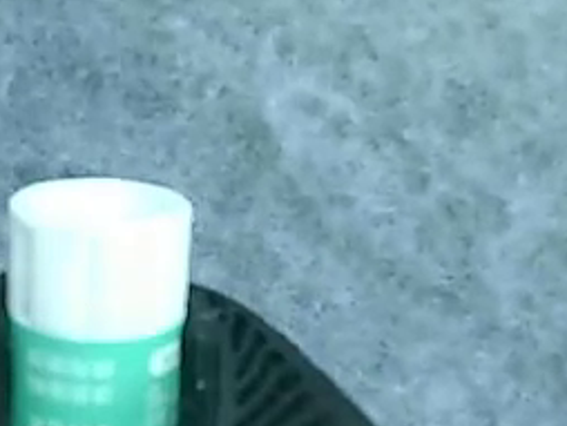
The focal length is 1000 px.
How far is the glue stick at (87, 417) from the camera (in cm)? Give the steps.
Actual span ≈ 1.9 cm
Edge pixels: (12, 417), (177, 419)
Apparent span = √((177 - 12)² + (419 - 417)²) = 165 px
Depth = focal length · actual span / apparent span = 1000 · 1.9 / 165 = 11.5 cm
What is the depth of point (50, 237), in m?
0.114
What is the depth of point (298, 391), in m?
0.106
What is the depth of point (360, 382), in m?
0.174
